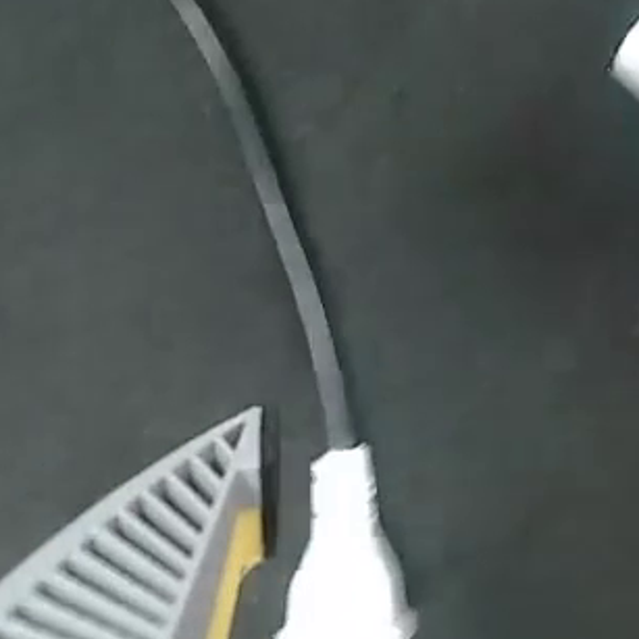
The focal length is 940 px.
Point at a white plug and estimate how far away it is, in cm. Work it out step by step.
Location: (350, 615)
Edge pixels: (293, 575), (407, 599)
Size in the image = sqrt((407 - 293)^2 + (599 - 575)^2) = 116 px
True size ≈ 2.5 cm
Distance from the camera = focal length * true size / size in the image = 940 * 2.5 / 116 = 20.3 cm
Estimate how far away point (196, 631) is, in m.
0.097
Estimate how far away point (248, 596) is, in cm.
20.4
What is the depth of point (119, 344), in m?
0.198
